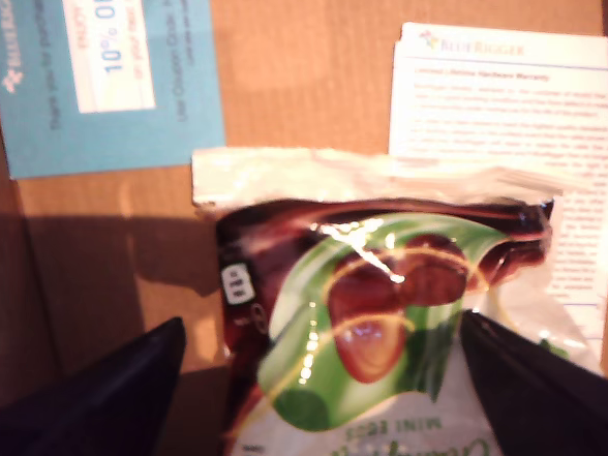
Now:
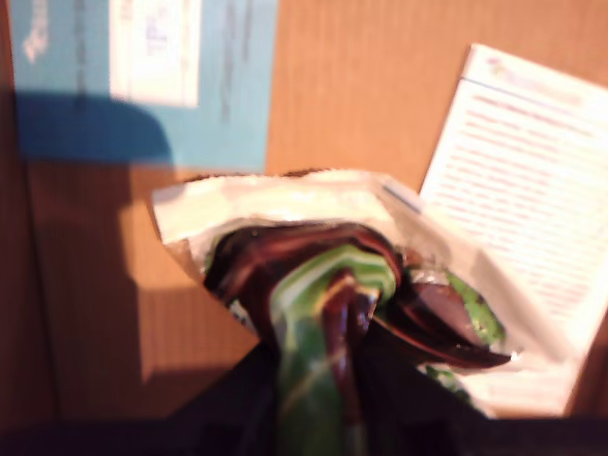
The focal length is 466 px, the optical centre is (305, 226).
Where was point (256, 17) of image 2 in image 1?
[195, 24]
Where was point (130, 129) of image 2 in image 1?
[100, 140]
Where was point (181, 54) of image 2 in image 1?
[134, 67]
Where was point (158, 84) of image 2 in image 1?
[118, 96]
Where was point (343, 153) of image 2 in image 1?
[298, 134]
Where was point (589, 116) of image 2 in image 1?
[542, 60]
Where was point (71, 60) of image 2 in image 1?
[44, 88]
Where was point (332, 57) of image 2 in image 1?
[269, 47]
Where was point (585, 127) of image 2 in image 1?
[540, 72]
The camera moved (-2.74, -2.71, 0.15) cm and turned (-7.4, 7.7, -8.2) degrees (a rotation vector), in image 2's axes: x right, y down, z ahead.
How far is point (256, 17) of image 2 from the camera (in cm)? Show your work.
Match in image 1: (195, 24)
Lens distortion: small
Corrected for the turn = (195, 24) rotated by (7.4, -7.7, 8.2) degrees = (154, -83)
Disparity in x = 154 - 256 = -102 px
Pixels from centre = 154 - 305 = -151 px
Depth = (focal length * move right - pixels from centre * move ahead) / disparity = (466 * (-2.74) - (-151) * 0.15) / (-102) = (-1276.84 - (-22.65)) / (-102) = -1254.19 / (-102) = 12.3 cm
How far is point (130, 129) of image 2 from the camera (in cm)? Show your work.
Match in image 1: (100, 140)
Lens distortion: small
Corrected for the turn = (100, 140) rotated by (7.4, -7.7, 8.2) degrees = (31, 30)
Disparity in x = 31 - 130 = -99 px
Pixels from centre = 31 - 305 = -274 px
Depth = (focal length * move right - pixels from centre * move ahead) / disparity = (466 * (-2.74) - (-274) * 0.15) / (-99) = (-1276.84 - (-41.1)) / (-99) = -1235.74 / (-99) = 12.5 cm
